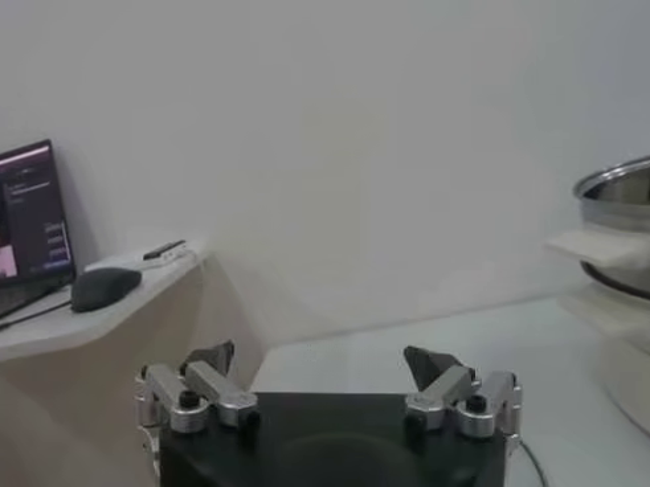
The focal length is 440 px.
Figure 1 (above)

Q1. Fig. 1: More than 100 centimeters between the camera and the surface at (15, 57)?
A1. no

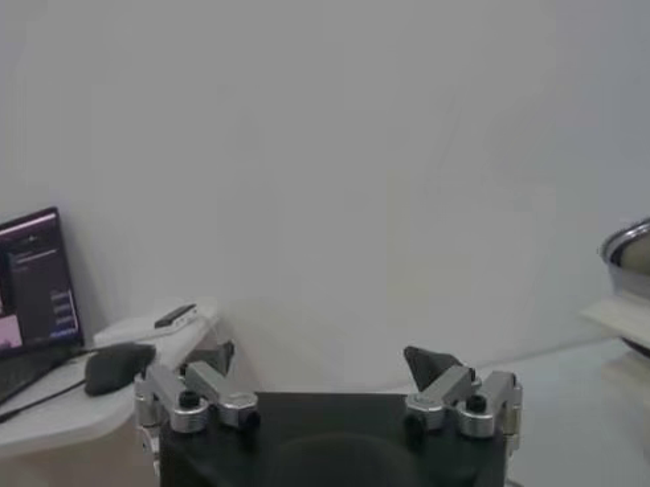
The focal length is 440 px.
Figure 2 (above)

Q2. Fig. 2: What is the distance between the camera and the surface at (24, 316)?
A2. Estimated at 75.8 centimeters.

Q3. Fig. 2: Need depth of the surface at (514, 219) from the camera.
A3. Close to 67.2 centimeters.

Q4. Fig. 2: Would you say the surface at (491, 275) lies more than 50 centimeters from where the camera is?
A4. yes

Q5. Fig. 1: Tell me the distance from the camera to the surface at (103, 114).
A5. It's about 74.4 centimeters away.

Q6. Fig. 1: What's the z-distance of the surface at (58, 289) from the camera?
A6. It's roughly 70.4 centimeters from the lens.

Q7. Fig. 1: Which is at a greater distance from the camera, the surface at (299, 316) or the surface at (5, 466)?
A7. The surface at (5, 466) sits farther back.

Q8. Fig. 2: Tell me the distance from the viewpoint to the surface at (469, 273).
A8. The depth is 69.2 centimeters.

